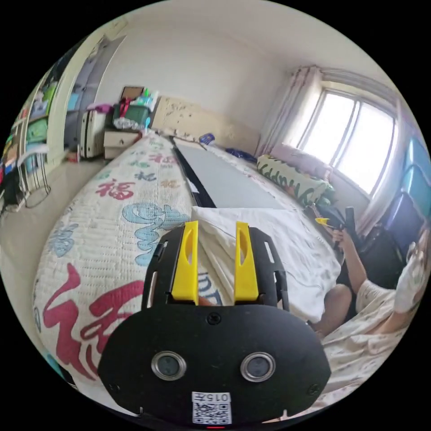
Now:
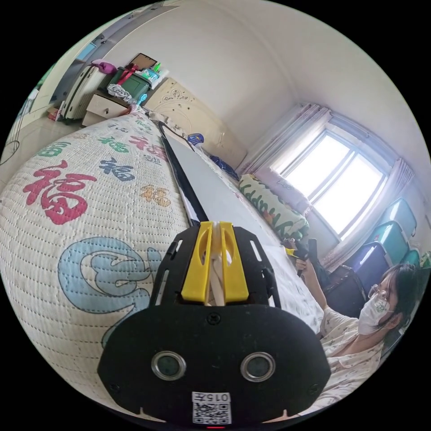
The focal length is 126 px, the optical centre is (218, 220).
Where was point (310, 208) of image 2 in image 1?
[330, 171]
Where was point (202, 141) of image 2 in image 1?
[213, 138]
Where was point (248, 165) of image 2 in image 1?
[264, 147]
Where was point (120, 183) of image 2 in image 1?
[148, 183]
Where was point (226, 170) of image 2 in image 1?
[243, 157]
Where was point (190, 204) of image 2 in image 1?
[193, 185]
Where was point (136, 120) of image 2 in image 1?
[149, 142]
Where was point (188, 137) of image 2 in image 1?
[200, 139]
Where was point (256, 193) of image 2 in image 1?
[274, 170]
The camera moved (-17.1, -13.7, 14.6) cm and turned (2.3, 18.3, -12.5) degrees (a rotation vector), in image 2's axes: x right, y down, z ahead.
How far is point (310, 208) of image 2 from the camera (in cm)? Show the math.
Match in image 1: (330, 171)
Lens distortion: too large to triangulate
Depth: about 152.0 cm
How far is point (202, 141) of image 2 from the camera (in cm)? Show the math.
Match in image 1: (213, 138)
Lens distortion: too large to triangulate
Depth: about 227.4 cm
